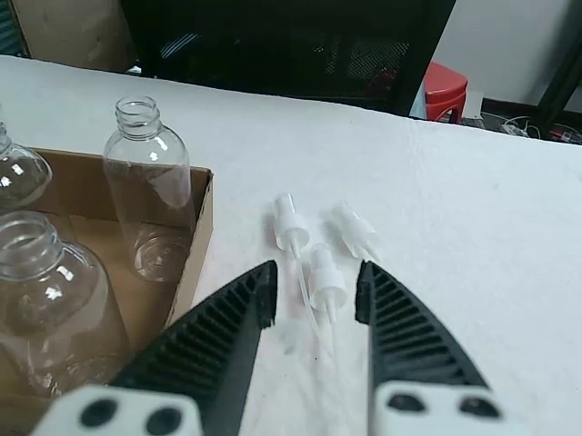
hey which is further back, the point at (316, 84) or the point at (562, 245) point at (316, 84)
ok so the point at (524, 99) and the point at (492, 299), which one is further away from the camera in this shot point at (524, 99)
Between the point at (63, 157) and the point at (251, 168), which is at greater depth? point at (251, 168)
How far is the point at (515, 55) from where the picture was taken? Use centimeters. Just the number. 188.5
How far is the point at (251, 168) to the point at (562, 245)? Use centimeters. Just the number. 25.8
